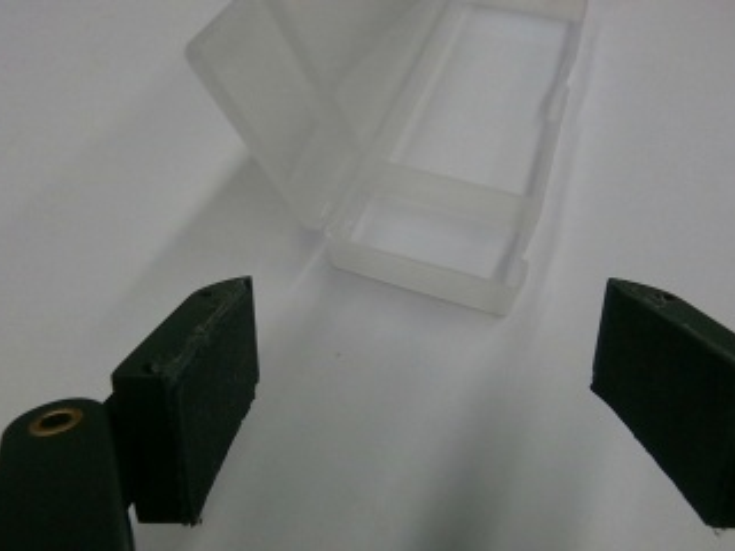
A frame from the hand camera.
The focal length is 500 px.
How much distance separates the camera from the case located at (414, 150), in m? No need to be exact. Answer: 0.23 m
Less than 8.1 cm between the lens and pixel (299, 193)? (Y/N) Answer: N
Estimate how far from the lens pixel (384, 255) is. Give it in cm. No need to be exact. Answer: 18 cm
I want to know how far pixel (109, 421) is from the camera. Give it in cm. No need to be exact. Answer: 7 cm
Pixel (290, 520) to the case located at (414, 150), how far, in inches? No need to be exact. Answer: 6 in
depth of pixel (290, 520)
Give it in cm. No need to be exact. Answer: 15 cm
